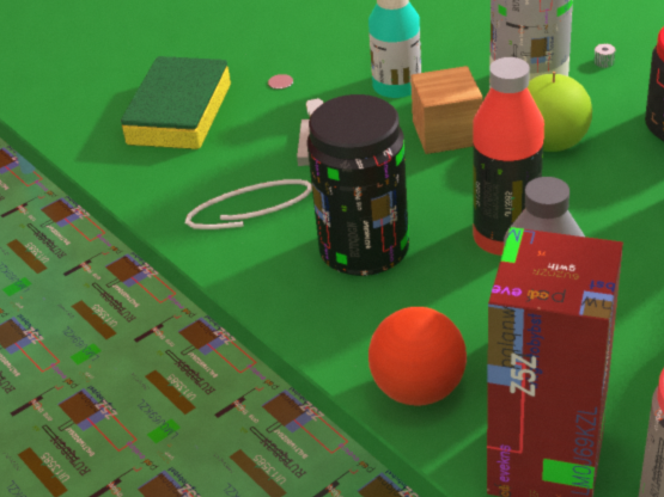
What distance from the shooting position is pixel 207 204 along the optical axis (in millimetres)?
1076

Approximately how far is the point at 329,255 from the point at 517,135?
0.599 feet

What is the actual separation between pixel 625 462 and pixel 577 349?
0.538 ft

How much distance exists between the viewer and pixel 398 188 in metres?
0.949

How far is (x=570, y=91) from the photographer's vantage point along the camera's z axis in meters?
1.062

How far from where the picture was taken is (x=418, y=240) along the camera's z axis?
1.023 m

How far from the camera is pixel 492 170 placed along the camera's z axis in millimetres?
946

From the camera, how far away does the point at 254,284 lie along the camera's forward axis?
0.997 meters

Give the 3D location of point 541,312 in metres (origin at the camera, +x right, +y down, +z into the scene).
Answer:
(0.120, 0.037, 0.694)

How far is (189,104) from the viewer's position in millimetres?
1151

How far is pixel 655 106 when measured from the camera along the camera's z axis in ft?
3.550

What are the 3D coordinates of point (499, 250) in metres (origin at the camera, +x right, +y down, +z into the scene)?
(0.138, 0.001, 0.997)

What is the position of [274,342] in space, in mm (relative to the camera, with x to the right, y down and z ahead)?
(-44, 73, 946)

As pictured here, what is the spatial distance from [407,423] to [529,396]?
150 millimetres

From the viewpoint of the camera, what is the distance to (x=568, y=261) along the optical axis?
2.368 feet
